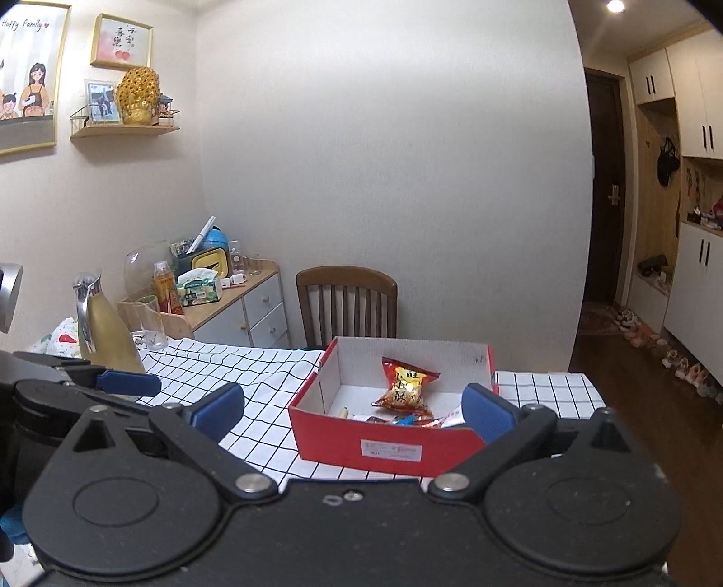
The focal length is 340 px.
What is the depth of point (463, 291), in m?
1.256
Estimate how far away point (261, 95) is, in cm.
112.9
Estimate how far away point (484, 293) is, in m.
1.237
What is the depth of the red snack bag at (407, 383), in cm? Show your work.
Physical size: about 8.1 cm
Edge pixels: (402, 412), (411, 365)
Size in the image = sqrt((411 - 402)^2 + (412 - 365)^2) = 48 px
Distance from the camera = focal length * physical size / size in the image = 340 * 8.1 / 48 = 57.4 cm
